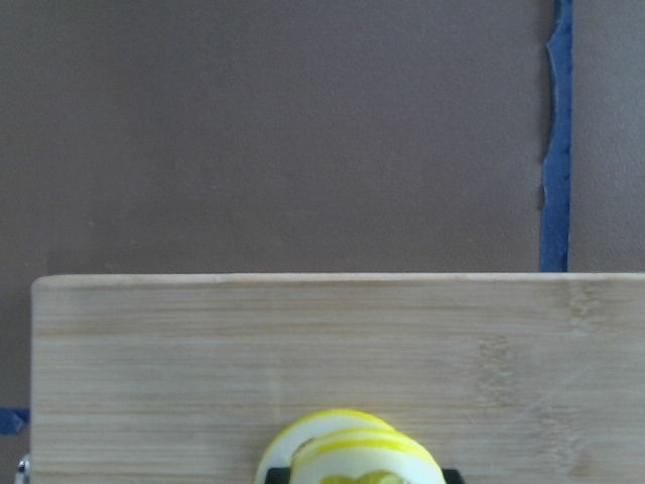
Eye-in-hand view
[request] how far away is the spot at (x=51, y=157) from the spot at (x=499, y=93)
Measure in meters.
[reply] 0.170
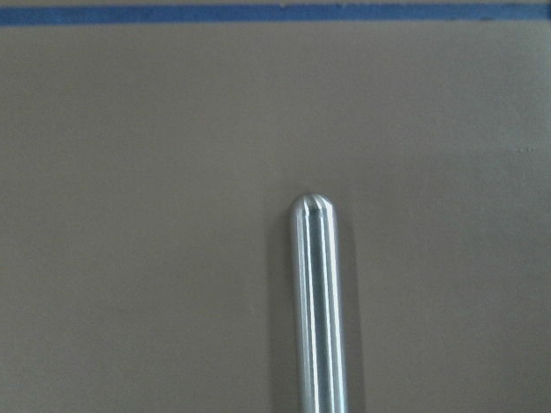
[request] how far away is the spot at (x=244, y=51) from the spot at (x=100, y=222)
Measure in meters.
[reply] 0.121
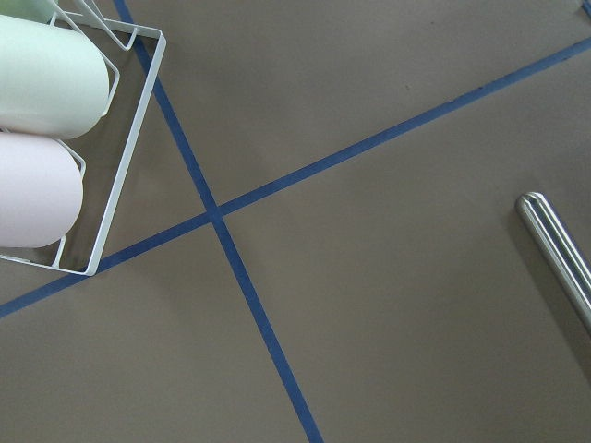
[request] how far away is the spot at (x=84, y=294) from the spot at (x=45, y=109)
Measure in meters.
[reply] 0.160
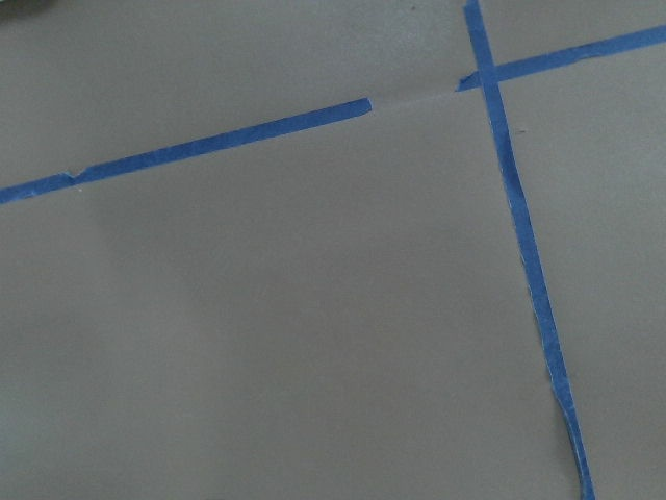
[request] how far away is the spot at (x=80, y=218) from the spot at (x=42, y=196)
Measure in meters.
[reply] 0.030
